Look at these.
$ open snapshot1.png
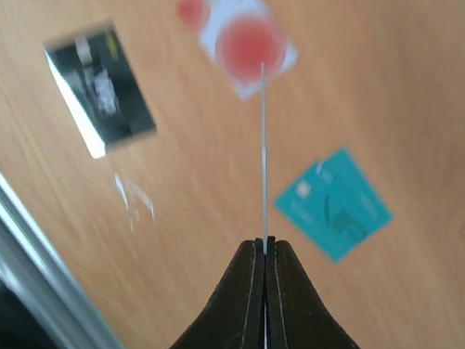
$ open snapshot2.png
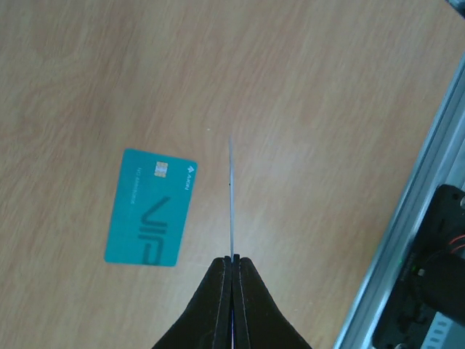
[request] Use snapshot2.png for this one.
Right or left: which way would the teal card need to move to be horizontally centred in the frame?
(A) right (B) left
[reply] (A)
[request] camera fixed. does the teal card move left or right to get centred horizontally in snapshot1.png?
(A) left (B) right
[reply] (A)
